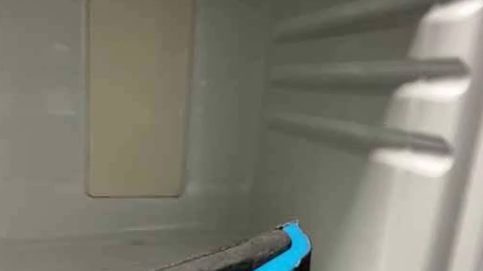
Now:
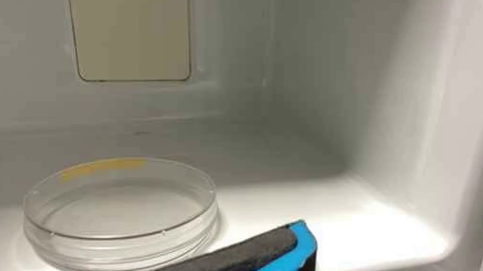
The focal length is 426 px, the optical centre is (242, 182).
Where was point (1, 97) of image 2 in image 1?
[13, 210]
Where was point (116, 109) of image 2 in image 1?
[114, 220]
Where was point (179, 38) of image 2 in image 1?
[174, 162]
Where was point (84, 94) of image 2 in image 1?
[88, 207]
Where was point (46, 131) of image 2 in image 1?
[50, 240]
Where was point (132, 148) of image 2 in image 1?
[131, 260]
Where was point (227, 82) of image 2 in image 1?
[212, 198]
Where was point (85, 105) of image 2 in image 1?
[88, 217]
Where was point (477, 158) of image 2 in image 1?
out of view
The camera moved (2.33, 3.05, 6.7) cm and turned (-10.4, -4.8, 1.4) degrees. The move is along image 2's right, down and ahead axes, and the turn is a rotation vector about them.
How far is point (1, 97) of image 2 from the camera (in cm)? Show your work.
In image 1: (13, 210)
Lens distortion: small
Without the rotation = (13, 210) rotated by (10.4, 4.8, -1.4) degrees = (56, 138)
Shift in x = 56 - 1 = 55 px
Pixels from centre = 56 - 242 = -186 px
Depth = (focal length * move right - pixels from centre * move ahead) / shift = (426 * 2.33 - (-186) * 6.7) / 55 = (992.58 - (-1246.2)) / 55 = 2238.78 / 55 = 40.7 cm
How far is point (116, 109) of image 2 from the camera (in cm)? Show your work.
In image 1: (114, 220)
Lens distortion: small
Without the rotation = (114, 220) rotated by (10.4, 4.8, -1.4) degrees = (152, 145)
Shift in x = 152 - 116 = 36 px
Pixels from centre = 152 - 242 = -90 px
Depth = (focal length * move right - pixels from centre * move ahead) / shift = (426 * 2.33 - (-90) * 6.7) / 36 = (992.58 - (-603)) / 36 = 1595.58 / 36 = 44.3 cm
